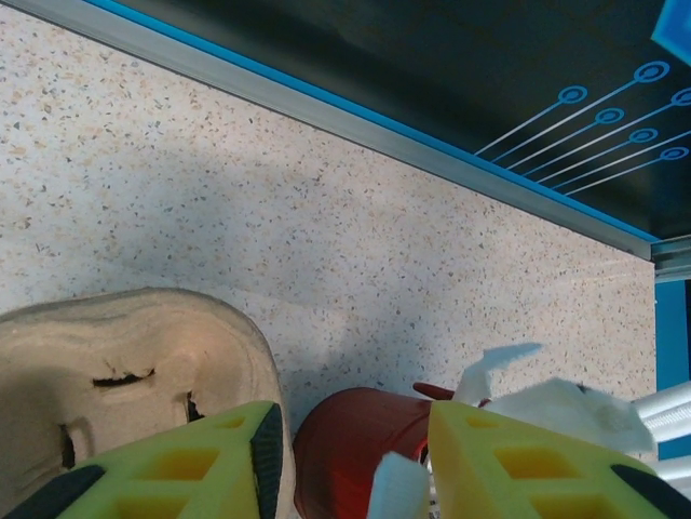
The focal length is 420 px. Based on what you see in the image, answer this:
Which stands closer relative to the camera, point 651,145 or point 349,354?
point 349,354

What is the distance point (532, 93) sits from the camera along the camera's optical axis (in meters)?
0.284

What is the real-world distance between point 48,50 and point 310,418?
256mm

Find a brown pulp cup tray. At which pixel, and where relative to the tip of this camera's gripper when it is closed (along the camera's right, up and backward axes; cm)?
(118, 358), offset (-8.3, 0.1, -5.6)

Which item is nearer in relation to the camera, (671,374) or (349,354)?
(349,354)

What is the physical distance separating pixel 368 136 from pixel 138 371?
9.08 inches

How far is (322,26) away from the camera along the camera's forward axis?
0.853ft

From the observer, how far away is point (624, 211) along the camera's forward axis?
1.368ft

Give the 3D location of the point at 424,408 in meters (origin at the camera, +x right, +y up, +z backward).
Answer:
(0.036, -0.066, -0.194)

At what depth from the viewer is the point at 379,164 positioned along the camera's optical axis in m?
0.311

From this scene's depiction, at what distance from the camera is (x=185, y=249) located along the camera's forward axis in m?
0.245

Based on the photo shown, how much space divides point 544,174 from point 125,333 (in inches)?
14.27

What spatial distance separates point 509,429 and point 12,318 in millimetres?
140

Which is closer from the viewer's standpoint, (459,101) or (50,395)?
(50,395)

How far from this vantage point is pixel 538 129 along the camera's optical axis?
319 mm

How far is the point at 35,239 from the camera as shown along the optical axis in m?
0.215

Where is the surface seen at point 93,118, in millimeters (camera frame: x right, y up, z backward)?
(-143, 82, -236)

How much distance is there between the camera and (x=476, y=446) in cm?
6.8
